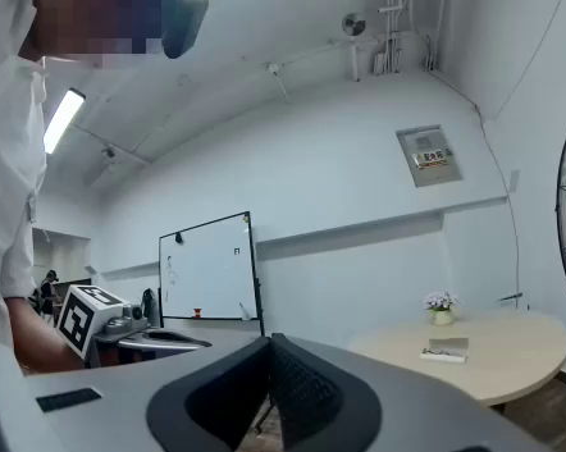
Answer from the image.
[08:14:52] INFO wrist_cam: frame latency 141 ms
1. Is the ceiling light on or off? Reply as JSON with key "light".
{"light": "on"}
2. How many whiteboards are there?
There is one whiteboard.
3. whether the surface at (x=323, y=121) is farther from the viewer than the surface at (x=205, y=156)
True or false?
False.
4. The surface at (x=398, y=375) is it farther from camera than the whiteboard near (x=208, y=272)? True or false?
False.
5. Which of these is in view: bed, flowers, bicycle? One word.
Flowers
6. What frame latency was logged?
141 ms
